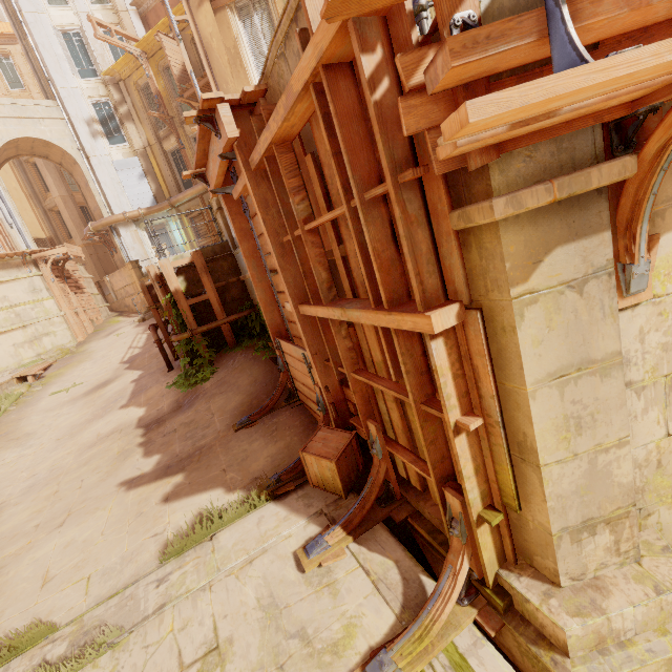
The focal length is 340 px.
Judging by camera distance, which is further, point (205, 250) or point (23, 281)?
point (23, 281)

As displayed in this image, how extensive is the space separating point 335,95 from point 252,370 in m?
6.69

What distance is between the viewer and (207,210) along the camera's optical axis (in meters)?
22.0

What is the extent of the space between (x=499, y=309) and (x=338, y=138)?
1615 millimetres

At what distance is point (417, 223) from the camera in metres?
2.18

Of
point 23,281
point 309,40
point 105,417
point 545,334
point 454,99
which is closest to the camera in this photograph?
point 454,99

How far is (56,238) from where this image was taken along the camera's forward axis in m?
28.6

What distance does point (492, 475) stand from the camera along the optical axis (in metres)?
2.68

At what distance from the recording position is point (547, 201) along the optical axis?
1.83 metres

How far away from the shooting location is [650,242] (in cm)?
224

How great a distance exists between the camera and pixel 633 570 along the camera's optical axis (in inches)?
103

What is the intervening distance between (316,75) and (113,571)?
5.89 m

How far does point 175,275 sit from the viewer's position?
8367 mm

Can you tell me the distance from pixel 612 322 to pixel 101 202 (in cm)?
2724

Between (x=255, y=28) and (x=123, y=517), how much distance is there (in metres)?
15.3

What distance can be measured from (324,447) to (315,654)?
1.94 metres

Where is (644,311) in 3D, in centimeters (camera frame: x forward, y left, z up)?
(239, -219, 18)

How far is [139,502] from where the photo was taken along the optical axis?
17.2 feet

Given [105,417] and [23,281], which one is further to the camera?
[23,281]

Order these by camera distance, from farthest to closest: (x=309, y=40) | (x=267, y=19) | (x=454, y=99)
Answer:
(x=267, y=19) > (x=309, y=40) > (x=454, y=99)

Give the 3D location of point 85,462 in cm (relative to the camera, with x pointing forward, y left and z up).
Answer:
(707, 527, -266)

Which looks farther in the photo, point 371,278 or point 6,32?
point 6,32

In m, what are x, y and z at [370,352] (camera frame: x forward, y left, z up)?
(3.83, -0.39, -0.19)
